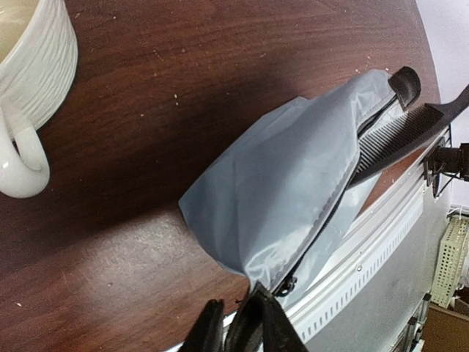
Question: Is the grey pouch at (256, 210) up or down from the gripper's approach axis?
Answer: Up

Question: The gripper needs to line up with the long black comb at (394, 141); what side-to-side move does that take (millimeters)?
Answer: 87 mm to the right

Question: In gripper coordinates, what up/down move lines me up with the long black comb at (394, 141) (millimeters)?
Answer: 58 mm up

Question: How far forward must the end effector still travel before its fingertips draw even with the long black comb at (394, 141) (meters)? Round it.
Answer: 0.06 m

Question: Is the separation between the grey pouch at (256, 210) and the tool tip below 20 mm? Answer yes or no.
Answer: No

